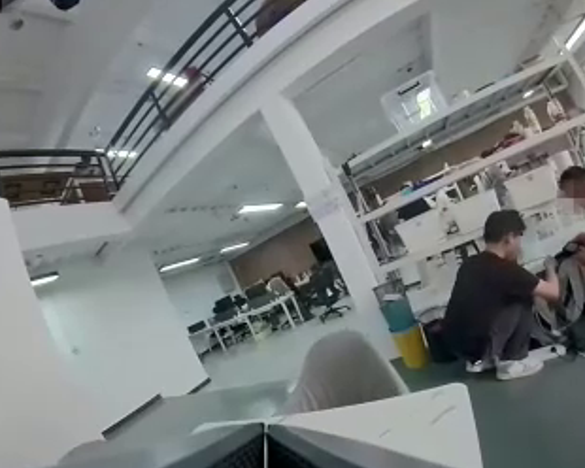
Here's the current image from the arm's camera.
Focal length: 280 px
**What's the as-the-crow-flies distance from pixel (x=170, y=393) to pixel (x=482, y=287)? (Unit: feet)**
14.7

**If you measured straight from pixel (x=455, y=416) to pixel (x=246, y=225) with a ruler, what would you get? (Unit: feet)**
18.8

**ok so pixel (x=482, y=287) and pixel (x=68, y=193), which one is further away from the camera in this shot**
pixel (x=68, y=193)

**Can you estimate how far pixel (x=50, y=436) is from pixel (x=68, y=193)? (Unit: feet)**
11.7

**Which one is more distant from the lens: pixel (x=510, y=380) or pixel (x=455, y=416)?**
pixel (x=510, y=380)

